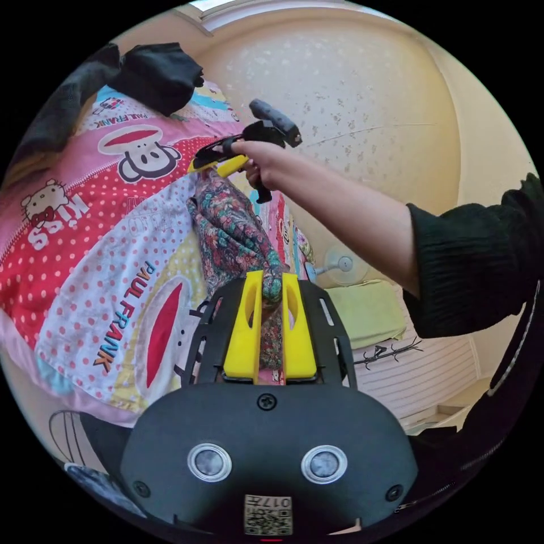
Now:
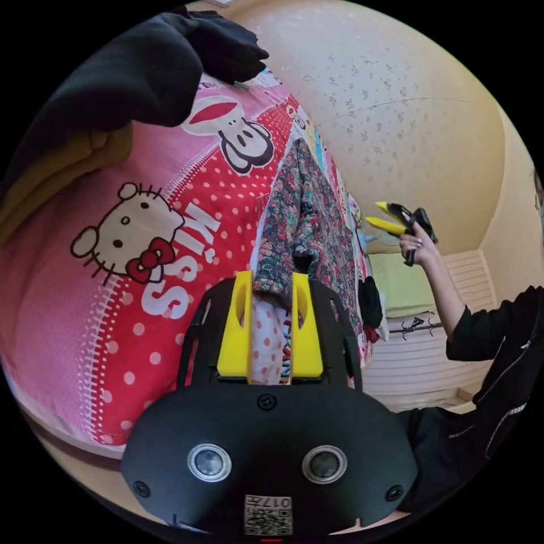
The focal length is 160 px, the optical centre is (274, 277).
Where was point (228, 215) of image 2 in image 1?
[96, 205]
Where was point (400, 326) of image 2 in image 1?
[361, 356]
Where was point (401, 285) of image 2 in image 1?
[358, 316]
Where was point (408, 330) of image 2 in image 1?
[371, 359]
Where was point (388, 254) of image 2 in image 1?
[343, 287]
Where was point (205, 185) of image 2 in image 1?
[92, 186]
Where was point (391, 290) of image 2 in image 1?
[348, 322]
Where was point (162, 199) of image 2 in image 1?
[63, 191]
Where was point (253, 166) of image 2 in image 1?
[142, 177]
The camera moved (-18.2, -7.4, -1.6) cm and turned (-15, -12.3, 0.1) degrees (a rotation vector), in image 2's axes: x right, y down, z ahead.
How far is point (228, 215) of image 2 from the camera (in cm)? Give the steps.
Same point in image 1: (96, 205)
Lens distortion: too large to triangulate
Depth ≈ 16.1 cm
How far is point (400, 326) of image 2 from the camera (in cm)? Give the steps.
Same point in image 1: (361, 356)
Lens distortion: too large to triangulate
Depth ≈ 184.4 cm
